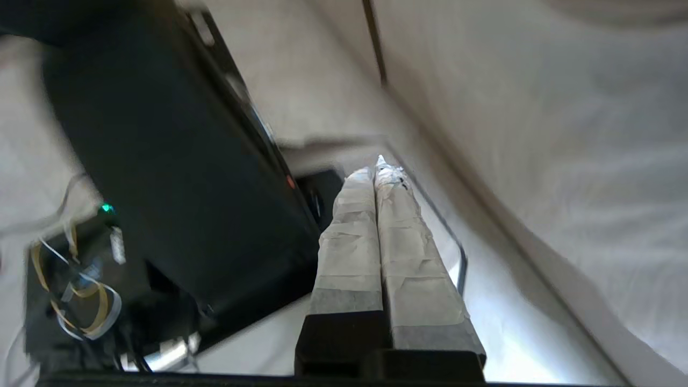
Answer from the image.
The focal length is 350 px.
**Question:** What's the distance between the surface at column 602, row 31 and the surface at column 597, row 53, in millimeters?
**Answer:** 19

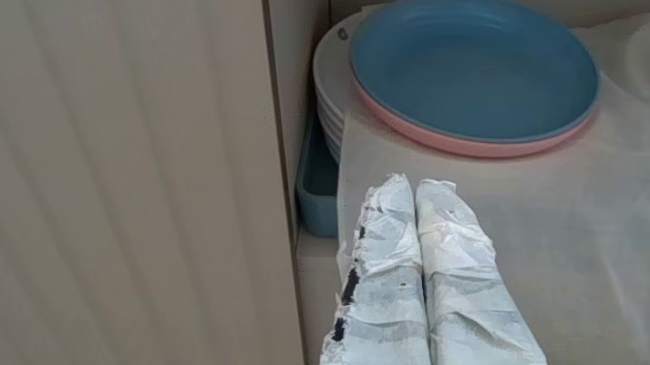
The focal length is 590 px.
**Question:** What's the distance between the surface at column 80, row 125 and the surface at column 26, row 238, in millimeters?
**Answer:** 113

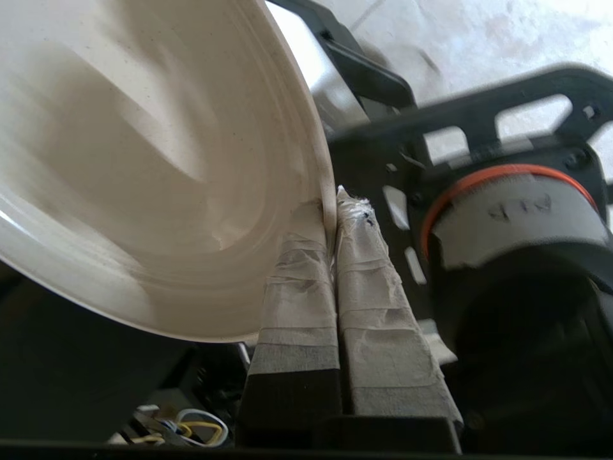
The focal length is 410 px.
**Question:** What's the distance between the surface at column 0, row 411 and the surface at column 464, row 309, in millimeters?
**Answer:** 283

